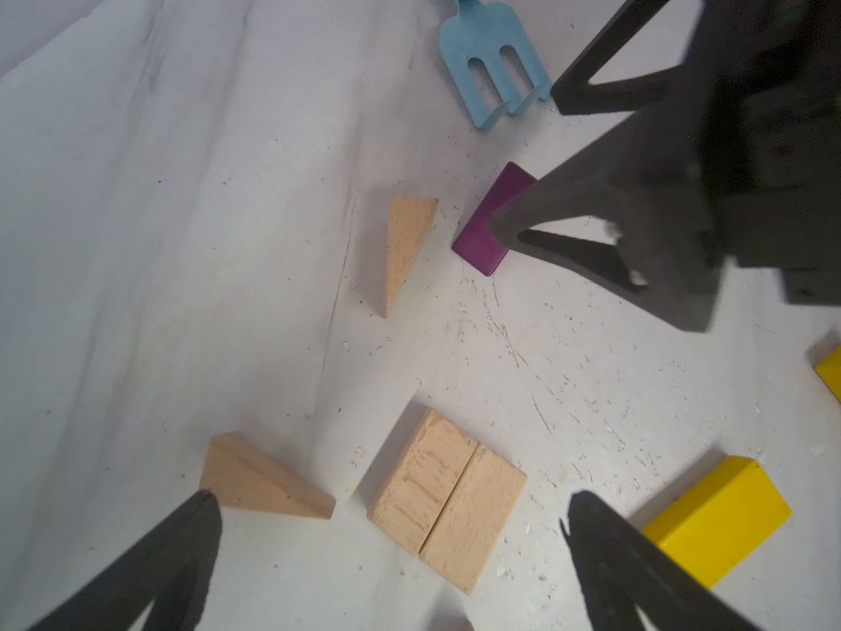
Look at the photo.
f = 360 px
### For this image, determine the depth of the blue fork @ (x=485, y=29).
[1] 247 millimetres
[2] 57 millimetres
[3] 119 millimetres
[1] 247 millimetres

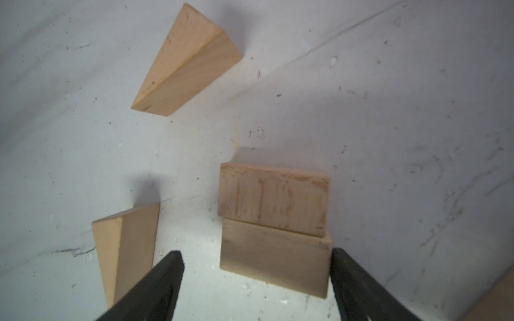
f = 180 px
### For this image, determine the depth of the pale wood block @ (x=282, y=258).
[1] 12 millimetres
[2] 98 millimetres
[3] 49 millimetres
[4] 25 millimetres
[2] 98 millimetres

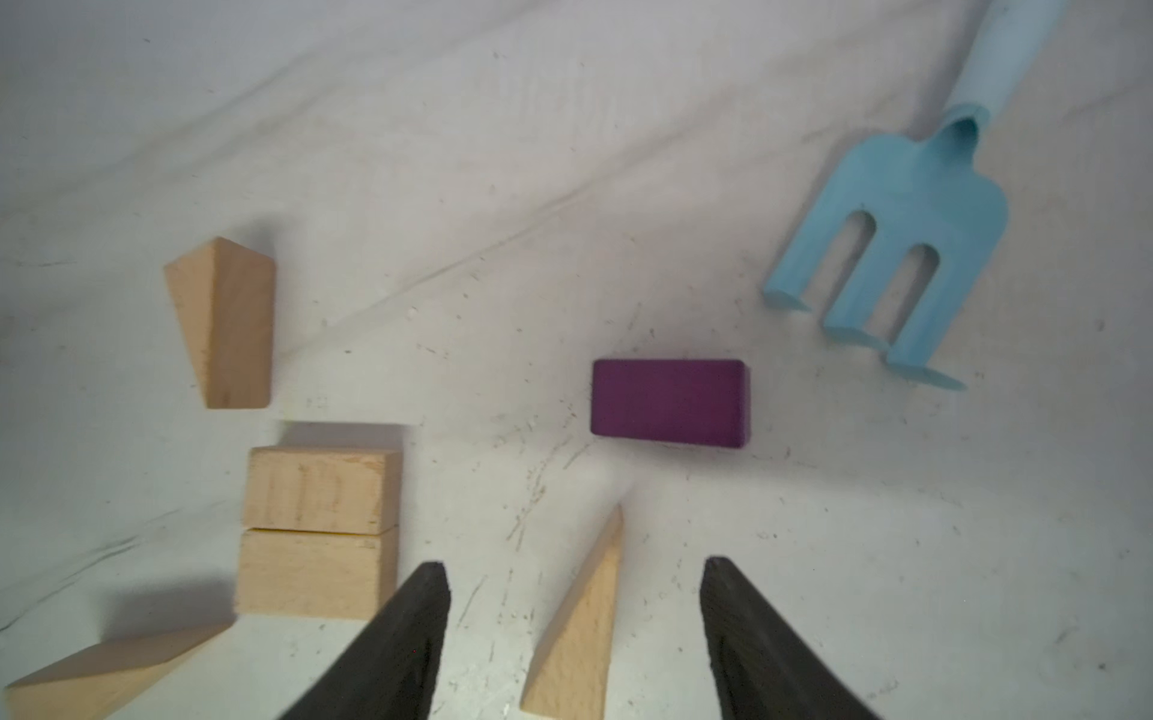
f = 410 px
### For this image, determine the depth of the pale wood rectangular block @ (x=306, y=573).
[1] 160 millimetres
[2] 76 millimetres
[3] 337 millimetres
[1] 160 millimetres

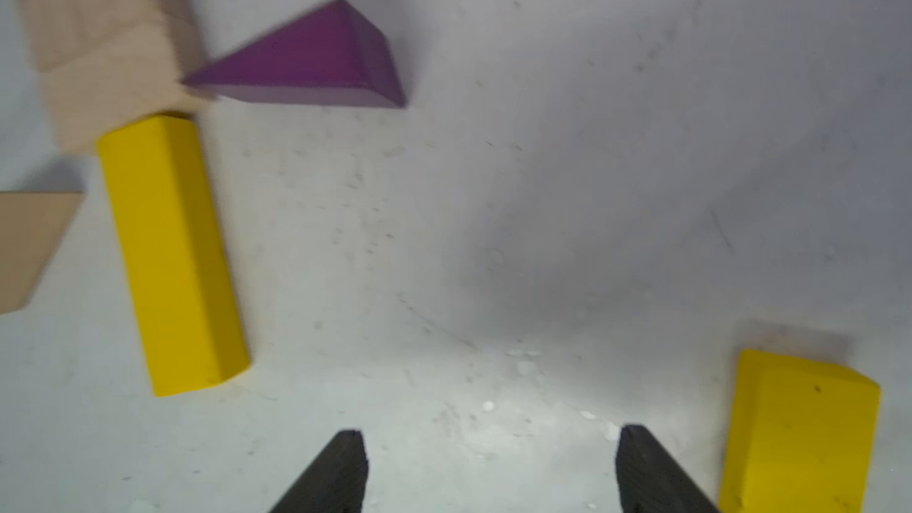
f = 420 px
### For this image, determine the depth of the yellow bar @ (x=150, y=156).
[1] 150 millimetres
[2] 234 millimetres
[1] 150 millimetres

